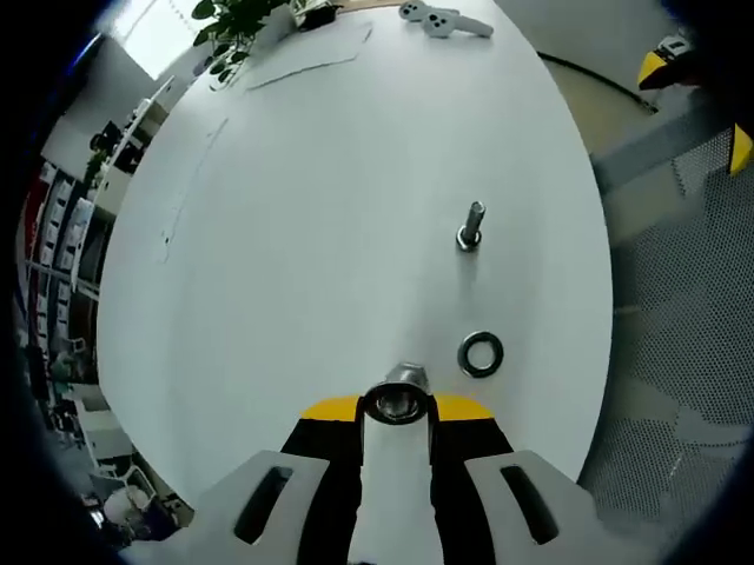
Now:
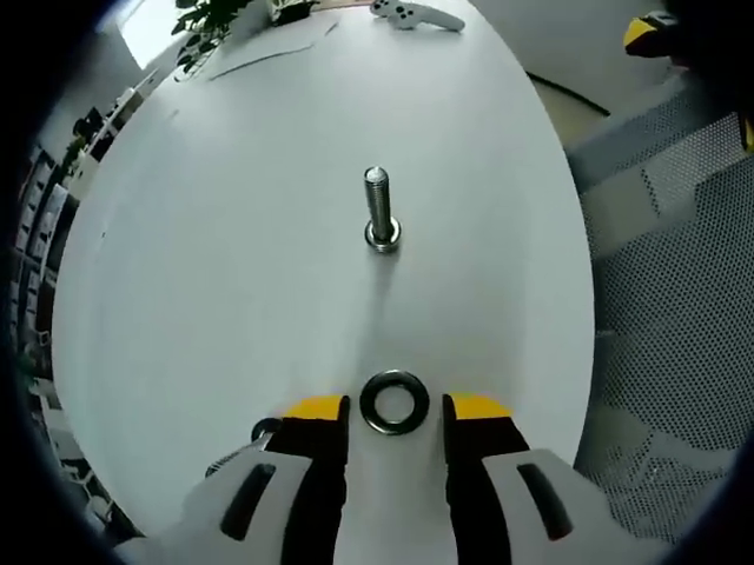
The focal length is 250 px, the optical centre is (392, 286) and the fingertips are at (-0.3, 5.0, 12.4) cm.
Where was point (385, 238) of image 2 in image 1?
[470, 240]
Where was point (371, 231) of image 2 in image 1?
[460, 235]
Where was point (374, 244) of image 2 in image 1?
[461, 245]
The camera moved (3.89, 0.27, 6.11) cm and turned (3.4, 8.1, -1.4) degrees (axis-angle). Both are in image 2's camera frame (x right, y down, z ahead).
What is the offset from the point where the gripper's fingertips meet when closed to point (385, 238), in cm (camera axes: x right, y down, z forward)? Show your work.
In image 1: (470, 240)
Lens distortion: too large to triangulate
Depth by eye ~ 13.4 cm
Right of the camera = (x - centre x) * depth / focal length = (385 - 392) * 13.4 / 250 = -0.4 cm
Down from the camera = (y - centre y) * depth / focal length = (238 - 286) * 13.4 / 250 = -2.6 cm
Offset = (right, down, depth) - fingertips = (-0.4, -2.6, 13.4) - (-0.3, 5.0, 12.4) = (-0.1, -7.6, 1.0) cm
Would the fingertips close on that exact spot? no
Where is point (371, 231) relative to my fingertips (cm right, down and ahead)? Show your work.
In image 1: (460, 235)
Lens distortion: small
Corrected for the turn = (460, 235) rotated by (-3.4, -8.1, 1.4) degrees = (424, 253)
Disparity in x = 424 - 371 = 53 px
Pixels from centre = 424 - 392 = 32 px
Depth = (focal length * move right - pixels from centre * move ahead) / disparity = (250 * 3.89 - 32 * 6.11) / 53 = (972.5 - 195.52) / 53 = 776.98 / 53 = 14.7 cm
Right of the camera = (x - centre x) * depth / focal length = (371 - 392) * 14.7 / 250 = -1.2 cm
Down from the camera = (y - centre y) * depth / focal length = (231 - 286) * 14.7 / 250 = -3.2 cm
Offset = (right, down, depth) - fingertips = (-1.2, -3.2, 14.7) - (-0.3, 5.0, 12.4) = (-0.9, -8.2, 2.3) cm
Would the fingertips close on that exact spot? no
